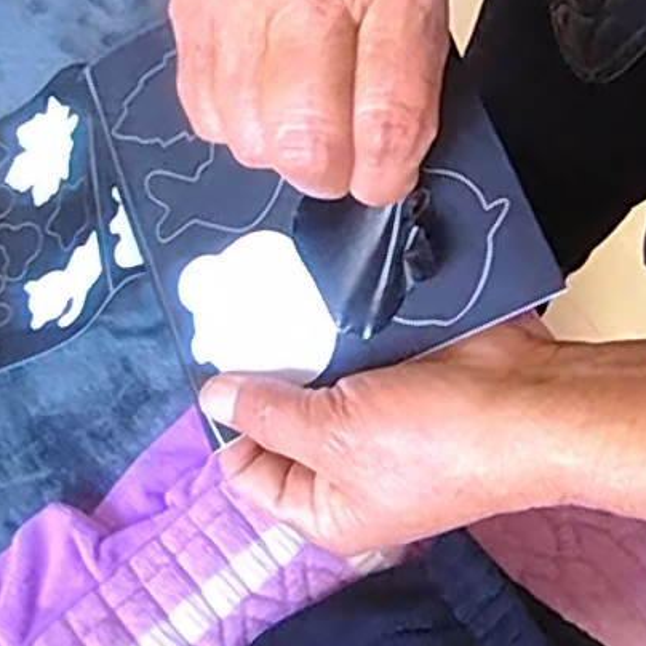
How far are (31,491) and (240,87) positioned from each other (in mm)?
276

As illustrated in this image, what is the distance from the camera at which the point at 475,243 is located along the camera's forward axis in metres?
0.262

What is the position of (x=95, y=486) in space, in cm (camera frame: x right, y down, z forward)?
(-10.9, 7.8, 42.6)

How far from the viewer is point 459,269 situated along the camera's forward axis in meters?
0.265

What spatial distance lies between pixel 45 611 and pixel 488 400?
0.252 m

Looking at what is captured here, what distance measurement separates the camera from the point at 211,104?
0.232m

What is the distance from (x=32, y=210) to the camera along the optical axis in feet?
1.535

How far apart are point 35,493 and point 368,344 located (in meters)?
0.225

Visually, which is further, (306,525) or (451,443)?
(306,525)

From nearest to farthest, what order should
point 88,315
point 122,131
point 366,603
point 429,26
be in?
point 429,26 → point 122,131 → point 366,603 → point 88,315

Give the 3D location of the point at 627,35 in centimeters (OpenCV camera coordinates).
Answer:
(12.3, -11.5, 36.1)

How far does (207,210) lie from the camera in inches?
11.80

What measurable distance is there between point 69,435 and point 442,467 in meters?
0.244

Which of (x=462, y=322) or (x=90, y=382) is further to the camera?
(x=90, y=382)

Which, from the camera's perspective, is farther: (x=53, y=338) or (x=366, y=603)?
(x=53, y=338)

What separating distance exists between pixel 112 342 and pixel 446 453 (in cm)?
24.8

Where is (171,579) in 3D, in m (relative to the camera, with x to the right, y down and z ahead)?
(-0.069, 0.117, 0.407)

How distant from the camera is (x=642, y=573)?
1.346 ft

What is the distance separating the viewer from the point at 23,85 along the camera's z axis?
511 millimetres

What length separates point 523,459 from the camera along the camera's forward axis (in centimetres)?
24.3

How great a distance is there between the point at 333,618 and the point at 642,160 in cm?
38.3

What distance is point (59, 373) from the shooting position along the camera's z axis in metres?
0.446

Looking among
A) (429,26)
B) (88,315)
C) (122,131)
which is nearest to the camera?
(429,26)
